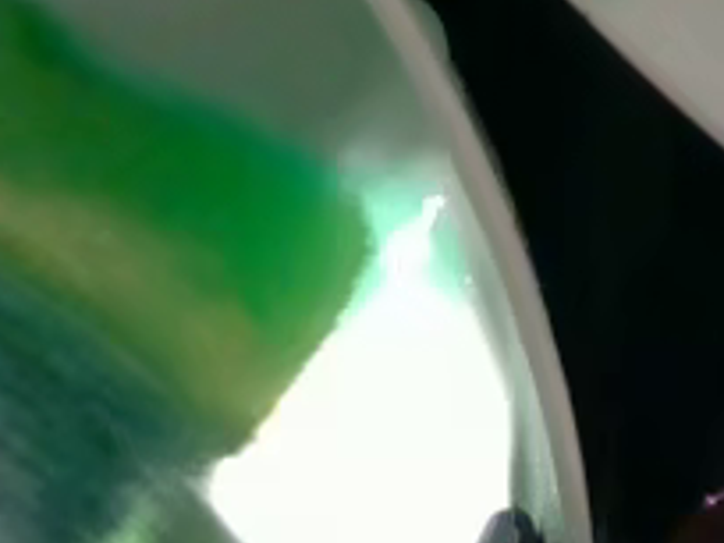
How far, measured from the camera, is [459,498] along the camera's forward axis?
3.99 inches

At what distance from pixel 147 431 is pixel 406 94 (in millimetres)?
42

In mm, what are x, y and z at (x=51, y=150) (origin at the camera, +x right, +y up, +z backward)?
(-24, 10, -98)

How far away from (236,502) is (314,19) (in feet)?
0.157

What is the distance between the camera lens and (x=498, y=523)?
89mm

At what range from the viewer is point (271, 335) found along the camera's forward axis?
99mm

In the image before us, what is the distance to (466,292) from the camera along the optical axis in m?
0.090

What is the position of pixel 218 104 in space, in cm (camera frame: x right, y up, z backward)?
(-1.1, 1.3, -9.1)

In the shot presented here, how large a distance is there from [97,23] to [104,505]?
0.151 ft

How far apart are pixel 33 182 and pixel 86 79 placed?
0.011 meters

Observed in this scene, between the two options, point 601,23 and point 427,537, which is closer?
point 601,23

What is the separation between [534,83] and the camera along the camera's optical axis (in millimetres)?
82

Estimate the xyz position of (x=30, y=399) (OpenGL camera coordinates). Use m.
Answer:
(-0.028, -0.011, -0.105)

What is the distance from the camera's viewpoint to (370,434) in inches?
3.98

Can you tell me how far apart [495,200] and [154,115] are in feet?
0.092

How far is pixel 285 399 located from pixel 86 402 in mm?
18

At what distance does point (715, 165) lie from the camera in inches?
3.19

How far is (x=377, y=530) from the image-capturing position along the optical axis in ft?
0.350

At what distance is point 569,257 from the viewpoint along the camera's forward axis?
0.088 m
